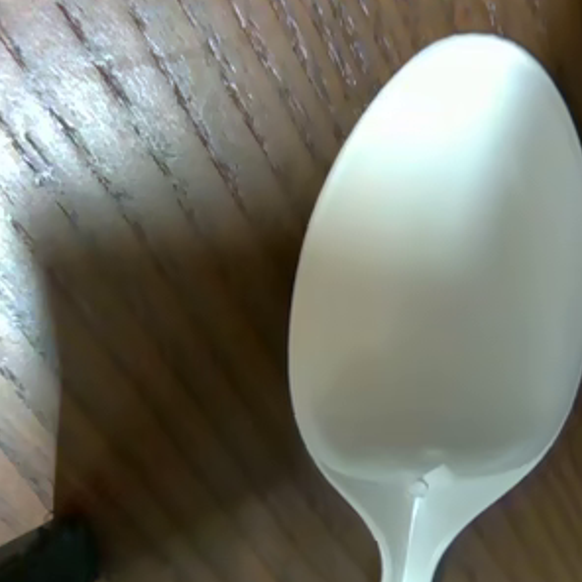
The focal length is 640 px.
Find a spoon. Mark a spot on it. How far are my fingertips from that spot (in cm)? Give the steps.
Where the fingertips would meet: pixel (375, 556), depth ≈ 9.5 cm
Spoon: pixel (445, 282), depth ≈ 7.6 cm
Forward = object depth - fingertip depth = 7.6 - 9.5 = -1.9 cm
Right of the fingertips ≈ 0.9 cm
Down from the fingertips ≈ -3.9 cm
Straight-line distance = √(forward² + right² + down²) = √((-1.9)² + 0.9² + (-3.9)²) = 4.4 cm
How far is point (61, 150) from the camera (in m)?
0.069
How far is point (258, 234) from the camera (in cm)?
7.5
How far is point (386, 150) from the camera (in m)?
0.070
